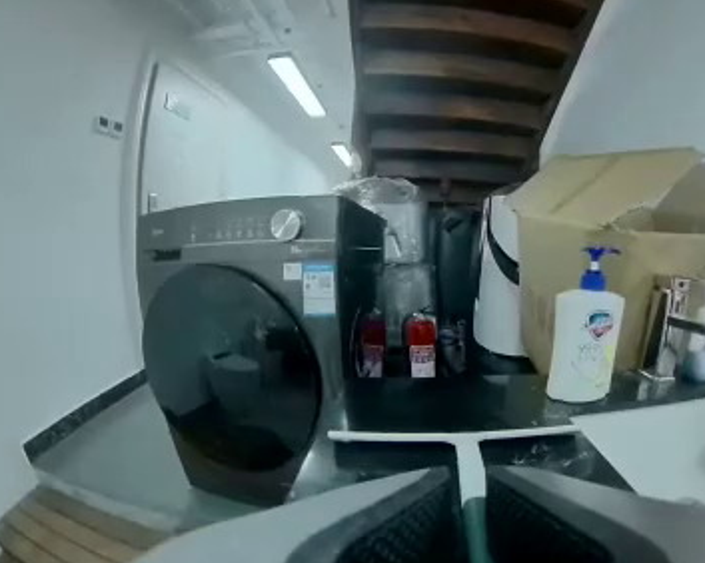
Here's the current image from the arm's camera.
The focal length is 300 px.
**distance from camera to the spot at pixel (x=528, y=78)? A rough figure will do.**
~1448 mm

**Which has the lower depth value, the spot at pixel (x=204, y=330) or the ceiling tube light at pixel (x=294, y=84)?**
The spot at pixel (x=204, y=330)

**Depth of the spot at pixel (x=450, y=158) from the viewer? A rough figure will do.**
~2151 mm

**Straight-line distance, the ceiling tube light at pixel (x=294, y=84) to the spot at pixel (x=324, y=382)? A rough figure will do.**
~2821 mm

